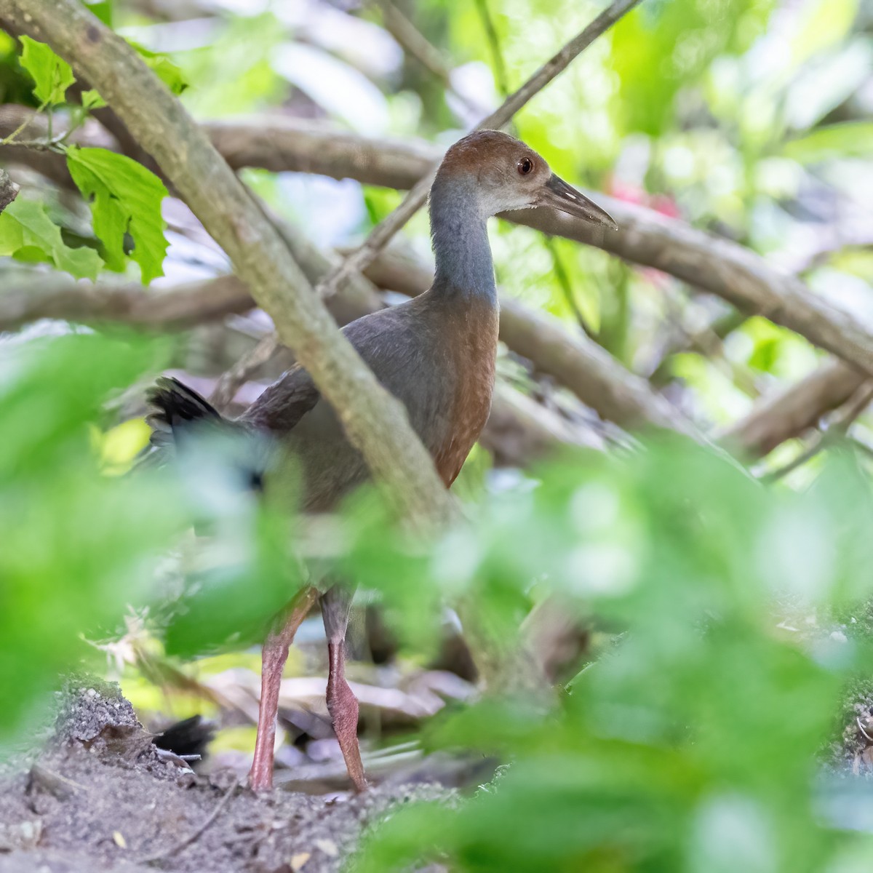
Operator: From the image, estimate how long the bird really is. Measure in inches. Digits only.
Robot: 14.2
